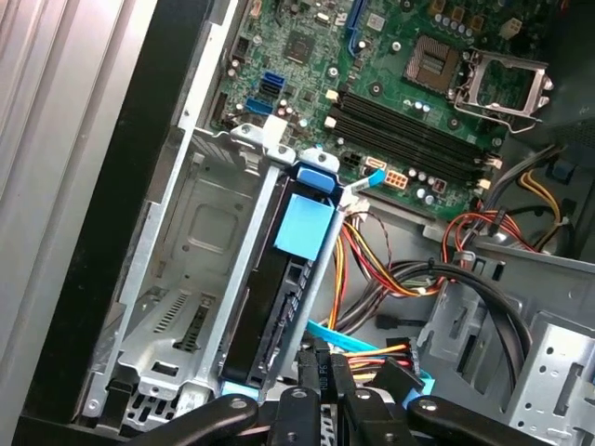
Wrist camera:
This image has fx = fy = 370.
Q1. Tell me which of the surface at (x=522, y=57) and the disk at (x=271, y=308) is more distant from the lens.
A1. The surface at (x=522, y=57).

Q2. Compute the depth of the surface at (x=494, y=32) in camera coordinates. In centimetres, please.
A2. 31.2 cm.

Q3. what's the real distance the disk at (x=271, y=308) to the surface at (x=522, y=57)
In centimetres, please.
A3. 31.0 cm.

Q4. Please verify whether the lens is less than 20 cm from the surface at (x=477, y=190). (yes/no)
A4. No.

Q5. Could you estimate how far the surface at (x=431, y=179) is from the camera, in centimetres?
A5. 30.7 cm.

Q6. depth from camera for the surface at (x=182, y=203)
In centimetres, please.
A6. 31.0 cm.

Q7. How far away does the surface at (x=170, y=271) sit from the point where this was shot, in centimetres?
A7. 31.1 cm.

